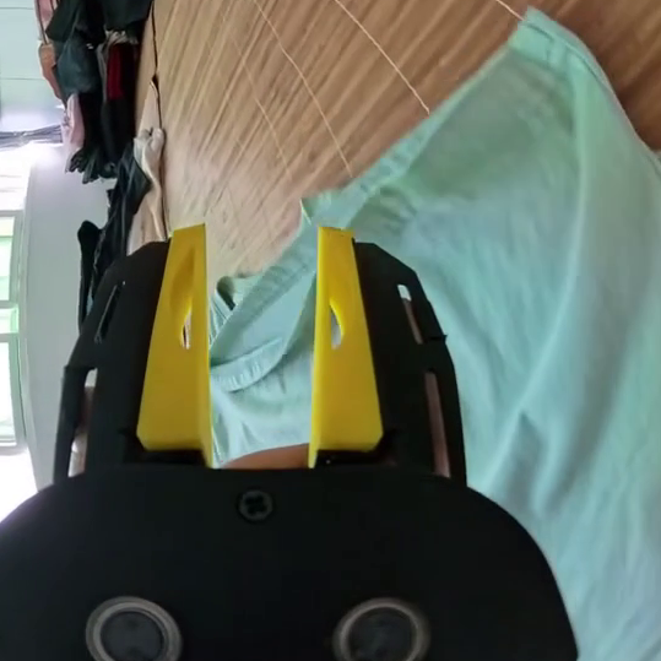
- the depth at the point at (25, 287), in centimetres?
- About 157.8 cm.
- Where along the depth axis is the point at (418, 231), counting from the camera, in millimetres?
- About 175 mm.
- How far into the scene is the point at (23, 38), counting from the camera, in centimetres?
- About 98.3 cm.
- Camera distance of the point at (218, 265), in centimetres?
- About 41.7 cm.
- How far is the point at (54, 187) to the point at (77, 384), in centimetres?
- About 270.0 cm.
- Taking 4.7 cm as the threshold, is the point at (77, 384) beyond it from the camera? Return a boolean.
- True
